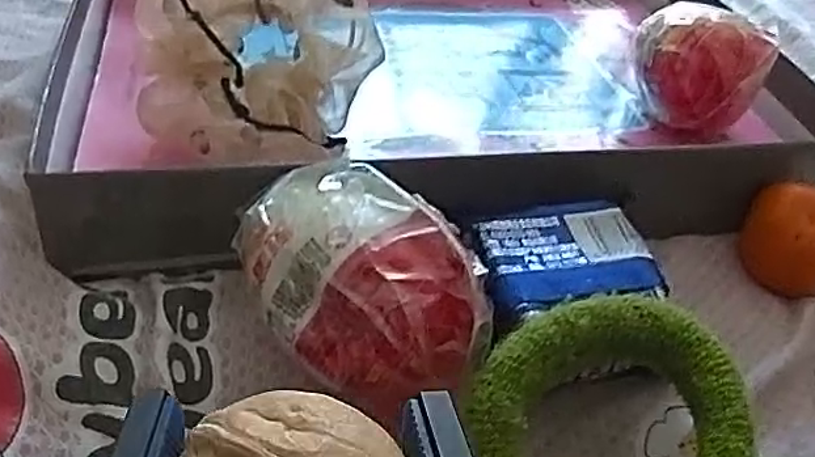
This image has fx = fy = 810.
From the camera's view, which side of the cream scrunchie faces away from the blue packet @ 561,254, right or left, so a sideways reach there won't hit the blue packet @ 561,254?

left

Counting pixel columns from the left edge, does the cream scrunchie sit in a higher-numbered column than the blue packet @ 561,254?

no

